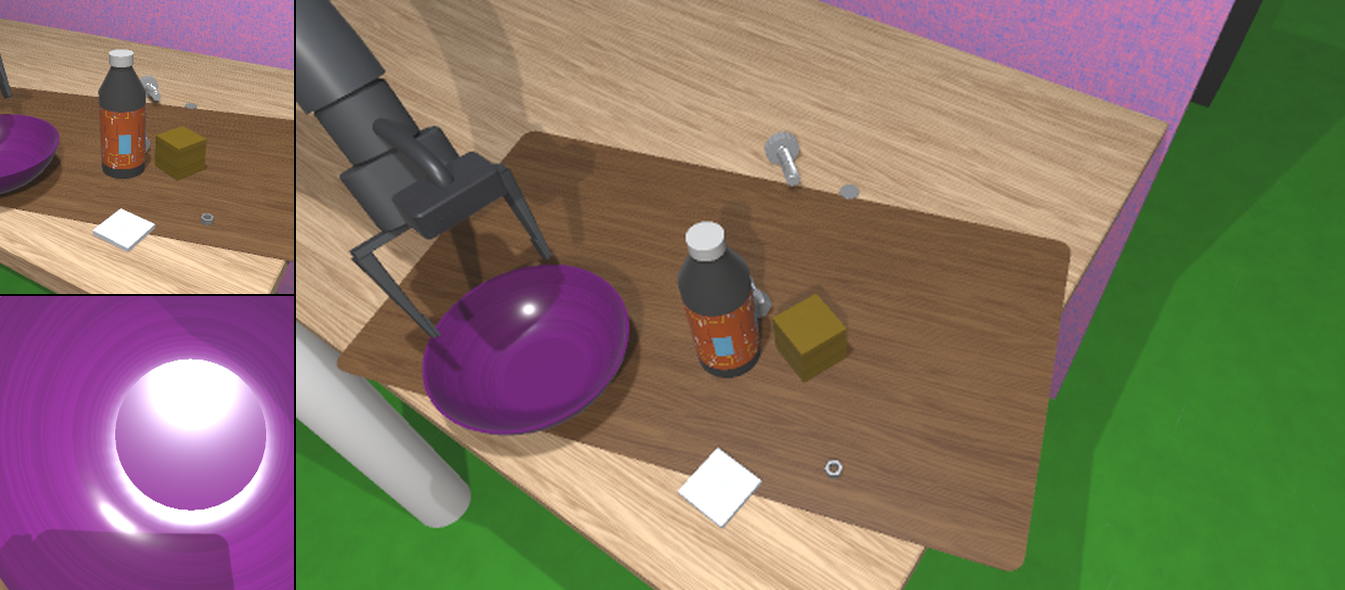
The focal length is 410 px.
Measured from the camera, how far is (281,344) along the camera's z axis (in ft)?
0.613

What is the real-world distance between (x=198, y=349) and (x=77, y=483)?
0.280ft

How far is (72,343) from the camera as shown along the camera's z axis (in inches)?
7.34

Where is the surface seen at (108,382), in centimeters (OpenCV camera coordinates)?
(-1.8, -2.9, 19.9)

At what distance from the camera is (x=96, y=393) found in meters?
0.198

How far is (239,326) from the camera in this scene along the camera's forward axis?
0.626 ft

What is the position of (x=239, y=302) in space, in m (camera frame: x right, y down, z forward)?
(0.043, -0.064, 0.185)

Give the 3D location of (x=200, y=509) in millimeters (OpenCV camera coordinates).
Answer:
(26, 32, 195)

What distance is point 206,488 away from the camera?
0.195 m

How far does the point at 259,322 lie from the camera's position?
187mm

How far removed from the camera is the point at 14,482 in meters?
0.173

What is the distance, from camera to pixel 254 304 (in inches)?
7.21

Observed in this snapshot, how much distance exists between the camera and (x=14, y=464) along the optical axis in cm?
17.5
